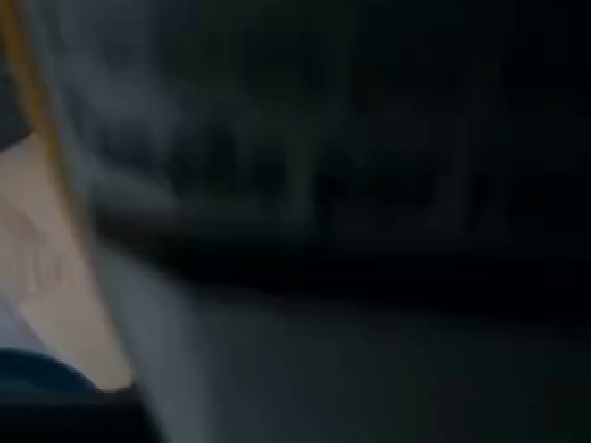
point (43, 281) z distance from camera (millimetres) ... 421
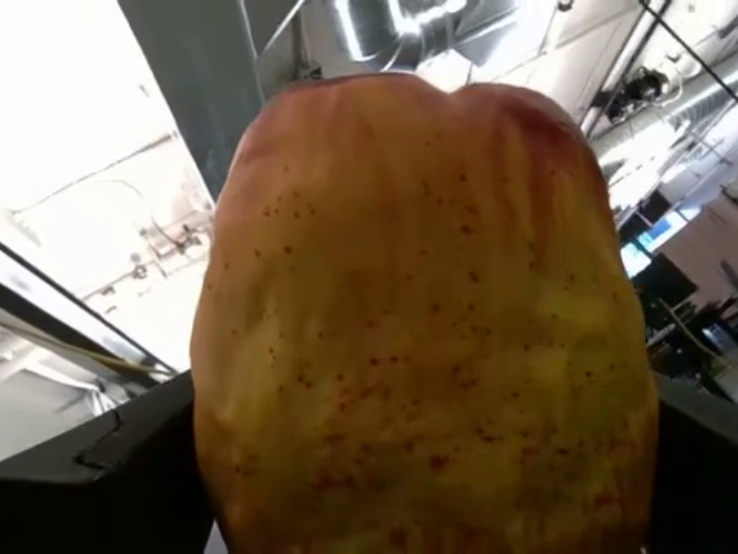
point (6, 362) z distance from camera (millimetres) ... 2637
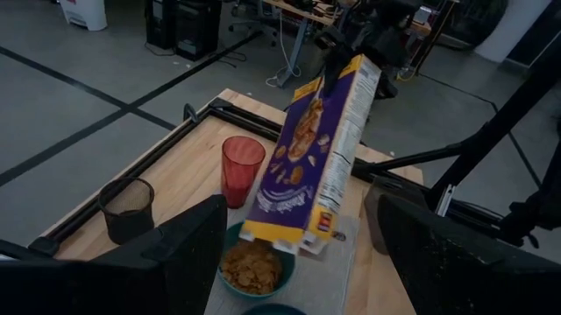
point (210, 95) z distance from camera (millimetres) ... 2628
